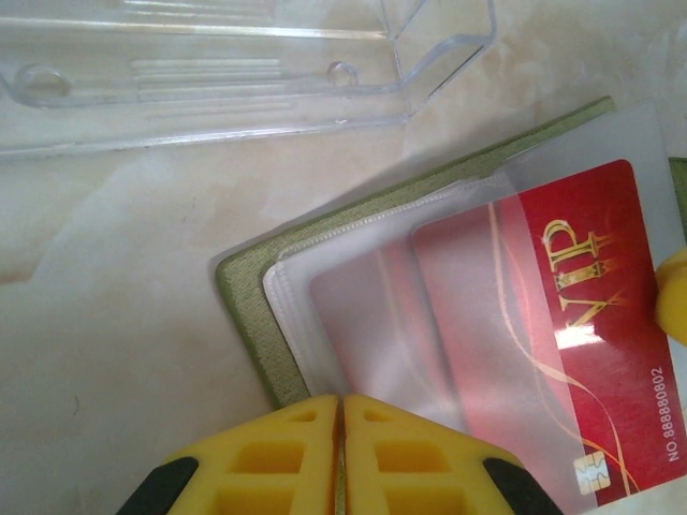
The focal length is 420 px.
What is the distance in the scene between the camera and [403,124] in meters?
0.111

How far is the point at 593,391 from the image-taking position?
0.100 m

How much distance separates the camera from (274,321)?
0.091 meters

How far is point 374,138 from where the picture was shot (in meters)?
0.107

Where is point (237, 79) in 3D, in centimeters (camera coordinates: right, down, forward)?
(-2.1, -3.9, 9.1)

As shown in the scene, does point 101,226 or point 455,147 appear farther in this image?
point 455,147

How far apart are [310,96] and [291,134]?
0.44 inches

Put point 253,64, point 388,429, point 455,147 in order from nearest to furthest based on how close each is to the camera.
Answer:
point 388,429 < point 253,64 < point 455,147

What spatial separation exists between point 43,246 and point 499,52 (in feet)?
0.439

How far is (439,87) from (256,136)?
58 millimetres

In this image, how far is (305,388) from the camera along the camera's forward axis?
0.305 ft

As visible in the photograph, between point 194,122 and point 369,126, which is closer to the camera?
point 194,122

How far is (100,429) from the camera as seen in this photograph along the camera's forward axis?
7.5 cm

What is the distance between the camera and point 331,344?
0.315 ft

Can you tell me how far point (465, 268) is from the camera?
0.310ft

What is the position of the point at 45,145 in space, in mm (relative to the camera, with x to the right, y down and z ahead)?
(-51, -20, 74)

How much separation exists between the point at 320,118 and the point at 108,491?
0.287ft
